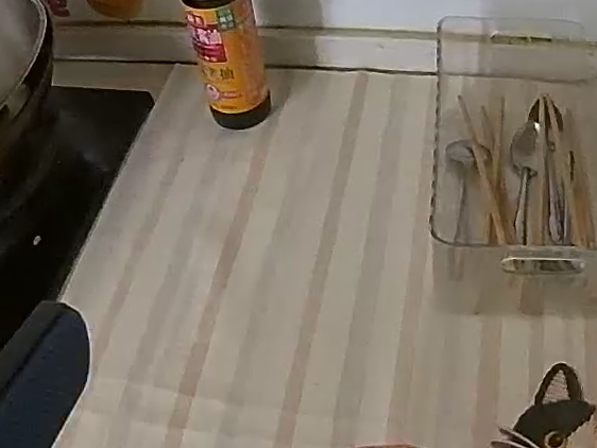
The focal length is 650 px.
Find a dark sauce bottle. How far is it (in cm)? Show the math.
Position in the image: (224, 33)
Endpoints: (184, 15), (253, 1)
Size in pixels = √((253 - 184)² + (15 - 1)²) = 70 px
Actual size ≈ 6.4 cm
Distance from the camera = focal length × actual size / size in pixels = 650 × 6.4 / 70 = 59.4 cm
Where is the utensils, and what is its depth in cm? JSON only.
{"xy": [522, 171], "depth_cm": 59.1}
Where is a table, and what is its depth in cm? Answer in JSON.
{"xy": [240, 245], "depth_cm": 55.3}
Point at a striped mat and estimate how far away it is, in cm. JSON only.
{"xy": [304, 298], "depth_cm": 51.2}
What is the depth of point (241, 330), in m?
0.490
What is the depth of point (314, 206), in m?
0.582
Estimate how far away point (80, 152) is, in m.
0.639
